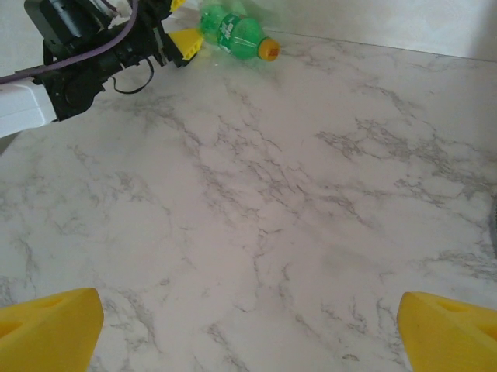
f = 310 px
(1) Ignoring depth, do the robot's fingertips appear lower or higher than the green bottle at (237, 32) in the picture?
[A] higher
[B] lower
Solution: B
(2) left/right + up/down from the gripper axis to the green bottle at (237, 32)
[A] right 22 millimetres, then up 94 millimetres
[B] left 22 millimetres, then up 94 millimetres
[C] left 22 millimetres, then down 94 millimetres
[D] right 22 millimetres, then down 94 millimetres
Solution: B
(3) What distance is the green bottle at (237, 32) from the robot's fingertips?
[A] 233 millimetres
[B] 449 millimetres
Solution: B
